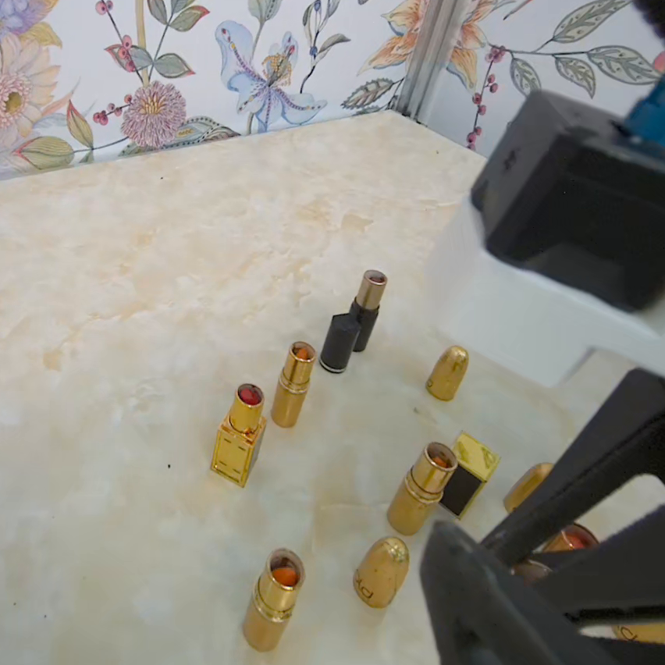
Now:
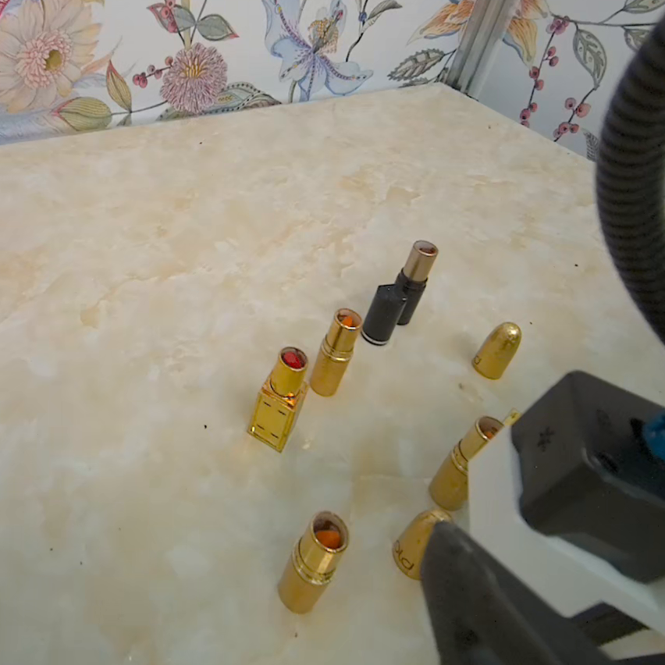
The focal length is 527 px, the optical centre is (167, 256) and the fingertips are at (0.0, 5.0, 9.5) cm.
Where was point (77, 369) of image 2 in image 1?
[40, 415]
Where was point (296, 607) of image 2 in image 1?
[261, 646]
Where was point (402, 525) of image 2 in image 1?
[361, 554]
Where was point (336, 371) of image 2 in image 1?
[294, 403]
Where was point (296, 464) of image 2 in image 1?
[258, 498]
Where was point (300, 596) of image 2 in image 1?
[263, 635]
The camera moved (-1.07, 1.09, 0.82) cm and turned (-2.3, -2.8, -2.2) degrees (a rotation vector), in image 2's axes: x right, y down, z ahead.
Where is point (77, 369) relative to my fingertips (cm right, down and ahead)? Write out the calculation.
Match in image 1: (40, 415)
Lens distortion: small, but non-square pixels can throw off triangulation
Depth: about 34.7 cm
Right of the camera: about -5.9 cm
Down from the camera: about 7.0 cm
From the fingertips = (right, down, depth) - fingertips = (-5.9, 7.0, 34.7) - (0.0, 5.0, 9.5) = (-5.9, 2.0, 25.2) cm
Between the fingers? no
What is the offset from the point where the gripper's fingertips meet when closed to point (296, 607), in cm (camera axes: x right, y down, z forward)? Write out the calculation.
Match in image 1: (261, 646)
Lens distortion: small
Without the rotation = (261, 646) rotated by (2.3, 2.8, 2.2) degrees = (270, 621)
Disparity in x = 270 - 296 = -26 px
Pixels from centre = 270 - 167 = 103 px
Depth = (focal length * move right - pixels from centre * move ahead) / disparity = (527 * (-1.07) - 103 * 0.82) / (-26) = (-563.89 - 84.46) / (-26) = -648.35 / (-26) = 24.9 cm
Right of the camera: about 6.2 cm
Down from the camera: about 15.6 cm
From the fingertips = (right, down, depth) - fingertips = (6.2, 15.6, 24.9) - (0.0, 5.0, 9.5) = (6.2, 10.6, 15.4) cm
Between the fingers? no
